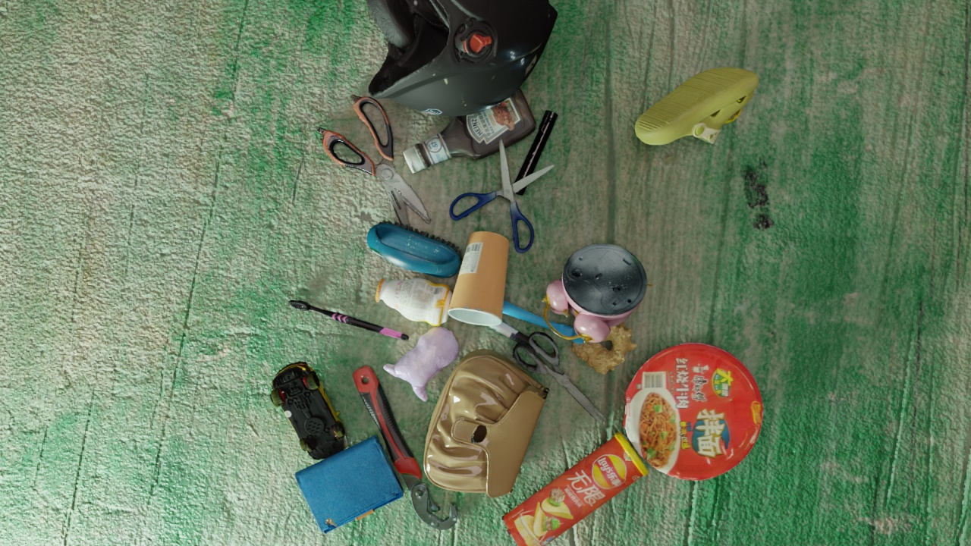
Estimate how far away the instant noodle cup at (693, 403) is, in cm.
100.2
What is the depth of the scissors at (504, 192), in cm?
102.0
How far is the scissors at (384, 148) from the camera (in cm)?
104.1
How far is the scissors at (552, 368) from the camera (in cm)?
101.6
